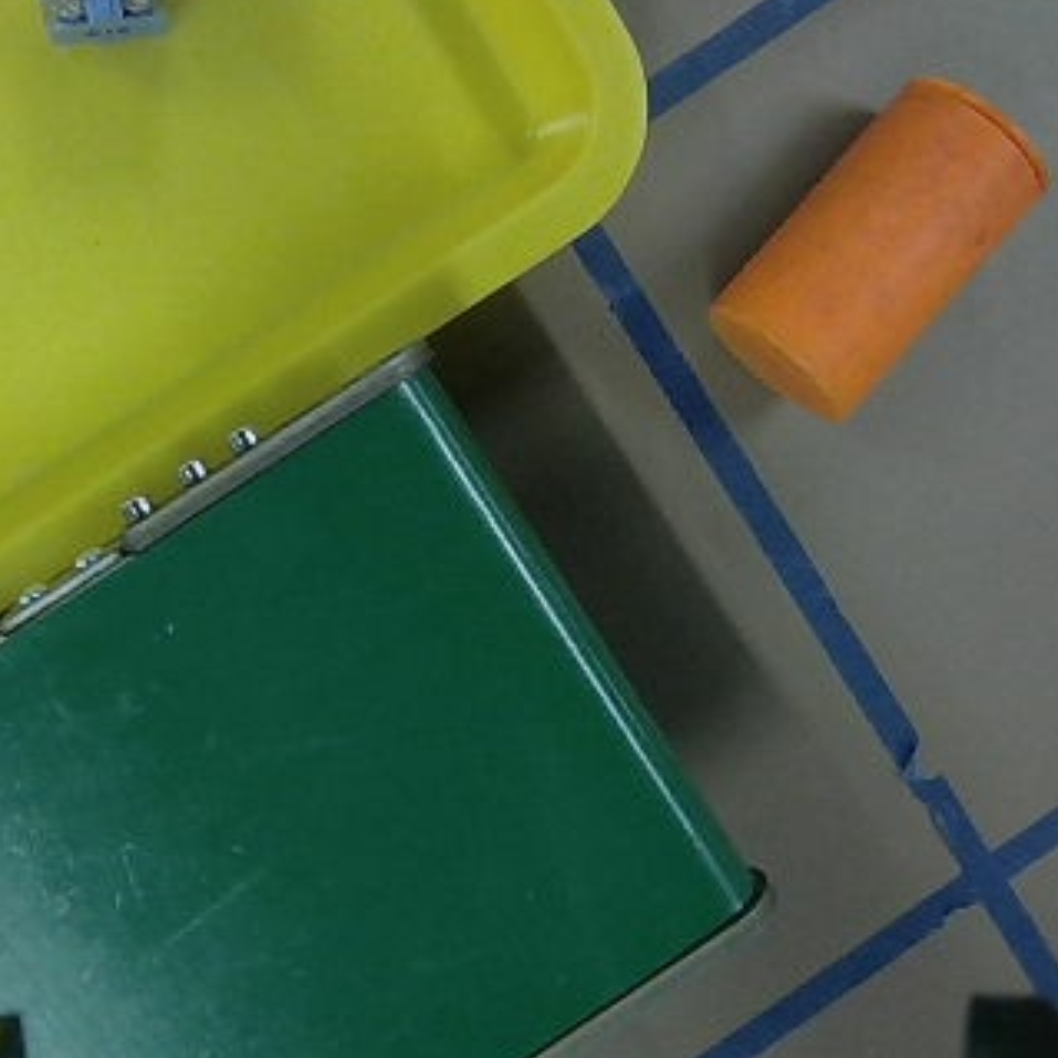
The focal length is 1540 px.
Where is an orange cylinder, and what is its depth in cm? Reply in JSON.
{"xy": [936, 184], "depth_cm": 38.4}
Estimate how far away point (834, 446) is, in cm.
43.1
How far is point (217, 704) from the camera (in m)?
0.346
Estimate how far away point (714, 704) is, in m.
0.433
